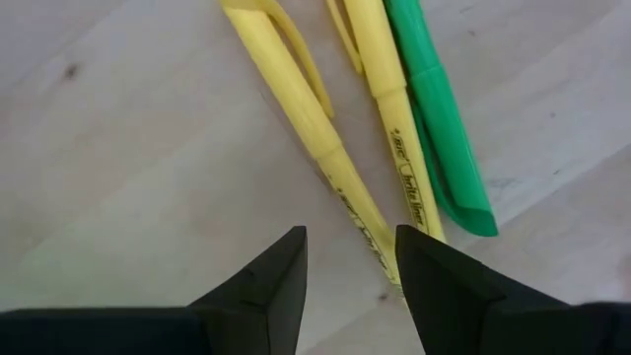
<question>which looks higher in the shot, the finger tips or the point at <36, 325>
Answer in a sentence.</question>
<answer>In the shot, the finger tips appear higher than the point at <36, 325>.</answer>
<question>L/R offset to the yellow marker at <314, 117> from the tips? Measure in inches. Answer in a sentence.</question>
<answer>Lining my fingers up with the yellow marker at <314, 117> takes a sideways move of 0.5 inches to the left.</answer>
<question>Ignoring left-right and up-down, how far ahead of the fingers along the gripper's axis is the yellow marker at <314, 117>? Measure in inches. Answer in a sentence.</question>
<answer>Counting only the direction the gripper points, the yellow marker at <314, 117> is ahead of the jaw tips by 0.5 inches.</answer>
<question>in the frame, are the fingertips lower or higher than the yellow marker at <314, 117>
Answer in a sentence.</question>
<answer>The fingertips are lower in the frame.</answer>
